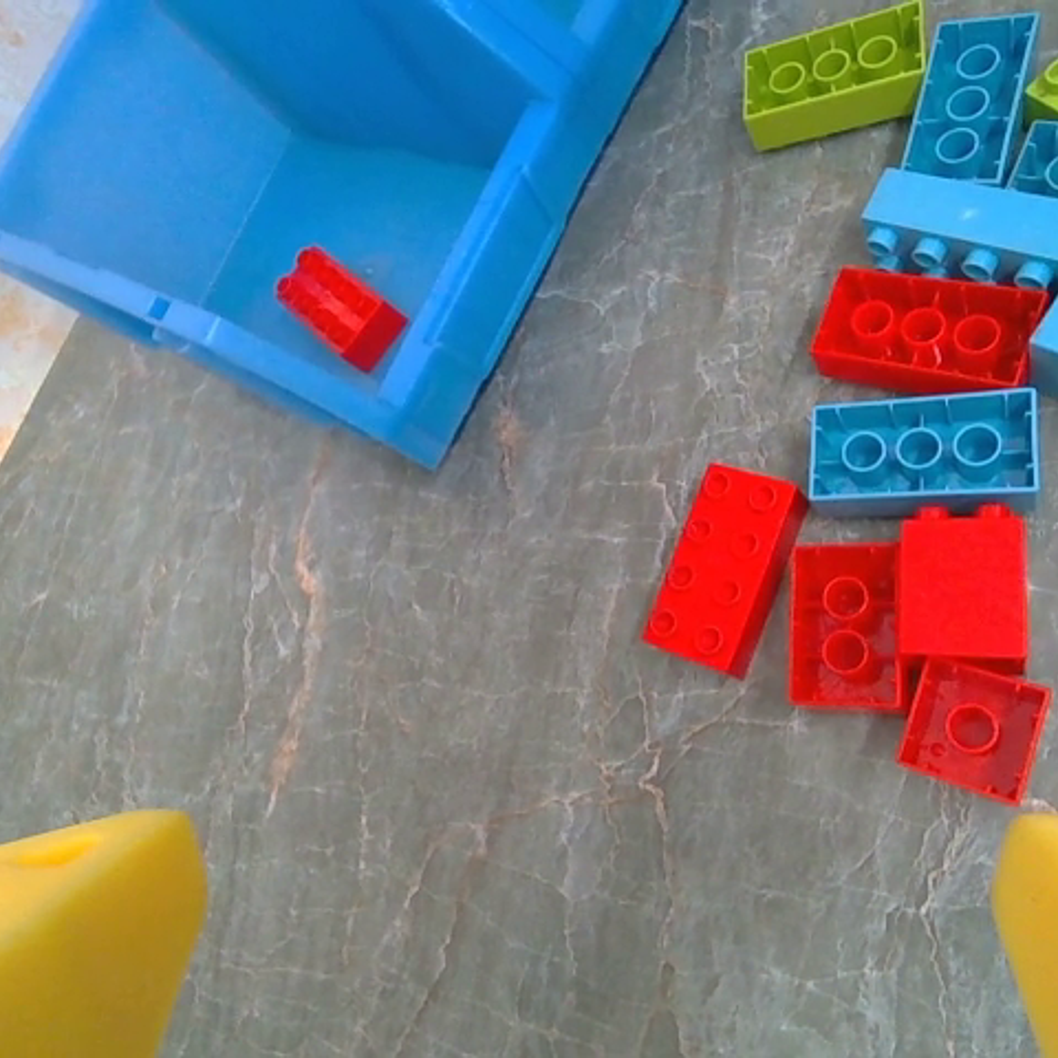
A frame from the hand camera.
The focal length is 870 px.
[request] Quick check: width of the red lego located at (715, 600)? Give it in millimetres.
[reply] 35 mm
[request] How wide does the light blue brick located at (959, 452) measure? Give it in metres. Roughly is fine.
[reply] 0.03 m
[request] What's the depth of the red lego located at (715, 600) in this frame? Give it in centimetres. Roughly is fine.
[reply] 27 cm
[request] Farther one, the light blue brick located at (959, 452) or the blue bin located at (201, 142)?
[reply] the blue bin
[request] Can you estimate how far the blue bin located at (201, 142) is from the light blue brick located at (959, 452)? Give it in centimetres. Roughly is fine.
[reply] 40 cm
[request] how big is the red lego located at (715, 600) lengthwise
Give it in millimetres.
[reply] 63 mm
